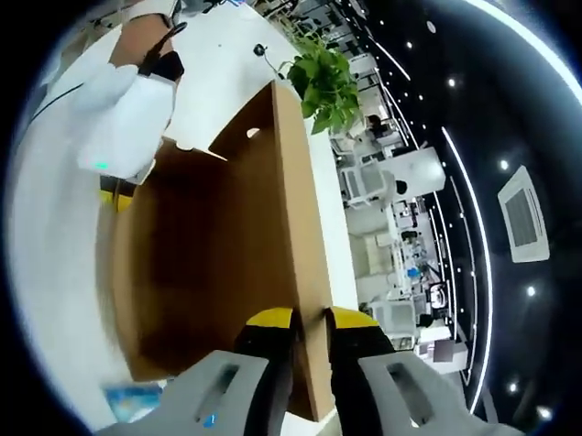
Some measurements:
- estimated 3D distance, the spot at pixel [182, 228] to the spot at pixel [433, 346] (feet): 10.7
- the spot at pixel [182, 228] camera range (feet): 0.9
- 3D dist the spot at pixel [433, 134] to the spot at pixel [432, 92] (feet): 3.9
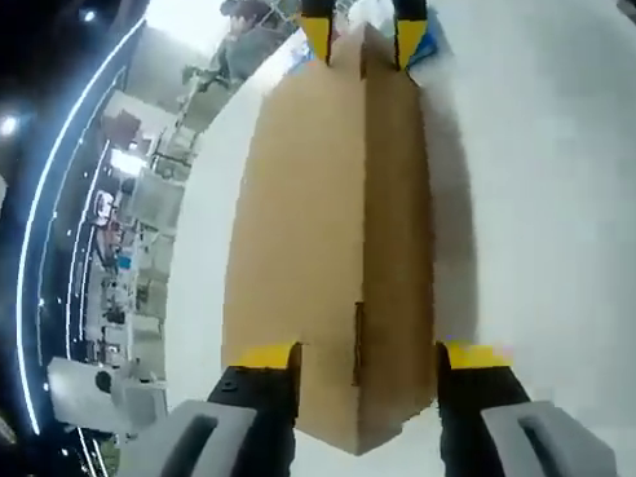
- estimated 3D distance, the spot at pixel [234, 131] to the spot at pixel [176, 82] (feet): 16.2
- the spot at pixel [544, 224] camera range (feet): 0.4
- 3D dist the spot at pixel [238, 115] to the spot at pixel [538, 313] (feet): 2.5
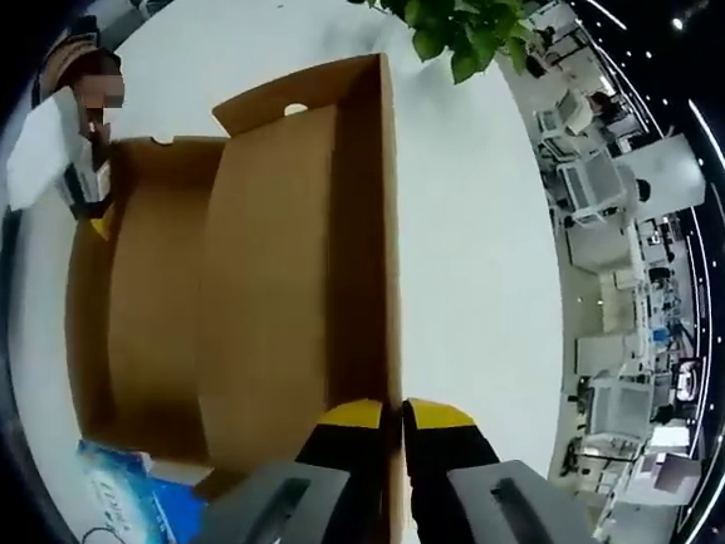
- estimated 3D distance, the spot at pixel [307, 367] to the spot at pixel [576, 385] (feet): 9.7
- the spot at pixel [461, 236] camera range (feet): 1.4
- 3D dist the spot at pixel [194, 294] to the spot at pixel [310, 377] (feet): 0.6
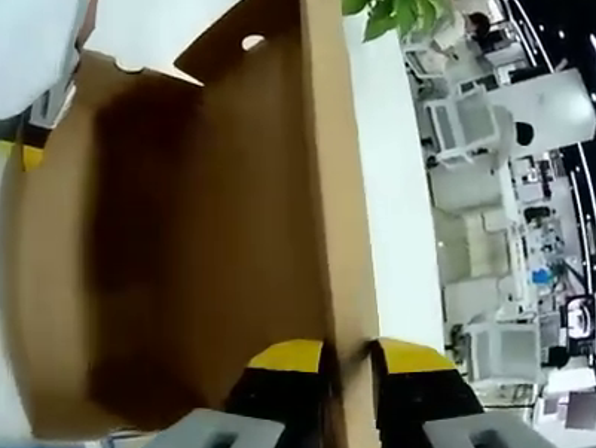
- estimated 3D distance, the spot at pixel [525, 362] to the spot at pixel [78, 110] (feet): 7.3
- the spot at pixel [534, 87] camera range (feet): 11.7
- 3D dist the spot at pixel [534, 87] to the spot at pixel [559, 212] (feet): 6.8
